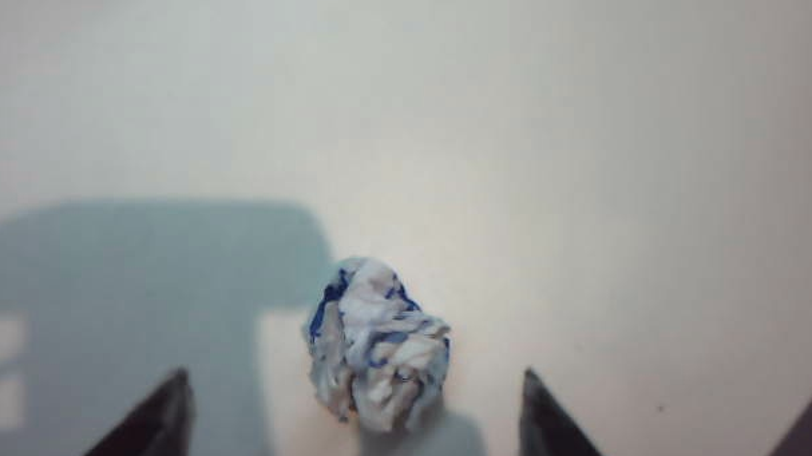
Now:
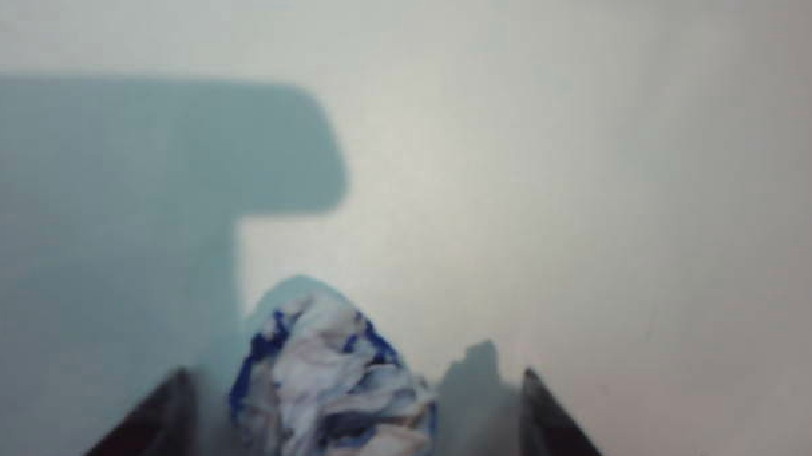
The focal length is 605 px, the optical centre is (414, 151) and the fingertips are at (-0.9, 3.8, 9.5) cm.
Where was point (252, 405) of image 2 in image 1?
[325, 330]
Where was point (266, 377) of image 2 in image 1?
[335, 309]
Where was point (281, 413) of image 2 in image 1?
[345, 333]
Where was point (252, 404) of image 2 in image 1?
[325, 329]
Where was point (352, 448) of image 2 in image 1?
[392, 343]
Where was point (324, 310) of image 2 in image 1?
[373, 266]
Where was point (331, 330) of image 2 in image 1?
[377, 280]
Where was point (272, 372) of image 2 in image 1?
[339, 305]
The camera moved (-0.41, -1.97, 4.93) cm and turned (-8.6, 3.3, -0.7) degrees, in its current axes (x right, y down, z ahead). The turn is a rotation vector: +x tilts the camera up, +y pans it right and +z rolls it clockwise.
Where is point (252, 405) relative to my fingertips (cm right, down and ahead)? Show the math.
Match in image 1: (325, 330)
Lens distortion: small
Corrected for the turn = (325, 330) rotated by (8.6, -3.3, 0.7) degrees = (291, 235)
Shift in y = 235 - 405 = -170 px
Pixels from centre = 235 - 151 = 84 px
Depth = (focal length * move down - pixels from centre * move ahead) / shift = (605 * (-1.97) - 84 * 4.93) / (-170) = (-1191.85 - 414.12) / (-170) = -1605.97 / (-170) = 9.4 cm
Right of the camera = (x - centre x) * depth / focal length = (252 - 414) * 9.4 / 605 = -2.5 cm
Down from the camera = (y - centre y) * depth / focal length = (405 - 151) * 9.4 / 605 = 3.9 cm
From the fingertips = (right, down, depth) - fingertips = (-2.5, 3.9, 9.4) - (-0.9, 3.8, 9.5) = (-1.6, 0.1, -0.1) cm
Between the fingers? yes
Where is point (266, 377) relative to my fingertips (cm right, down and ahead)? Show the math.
Match in image 1: (335, 309)
Lens distortion: small
Corrected for the turn = (335, 309) rotated by (8.6, -3.3, 0.7) degrees = (300, 215)
Shift in y = 215 - 377 = -162 px
Pixels from centre = 215 - 151 = 64 px
Depth = (focal length * move down - pixels from centre * move ahead) / shift = (605 * (-1.97) - 64 * 4.93) / (-162) = (-1191.85 - 315.52) / (-162) = -1507.37 / (-162) = 9.3 cm
Right of the camera = (x - centre x) * depth / focal length = (266 - 414) * 9.3 / 605 = -2.3 cm
Down from the camera = (y - centre y) * depth / focal length = (377 - 151) * 9.3 / 605 = 3.5 cm
From the fingertips = (right, down, depth) - fingertips = (-2.3, 3.5, 9.3) - (-0.9, 3.8, 9.5) = (-1.4, -0.3, -0.2) cm
Between the fingers? yes
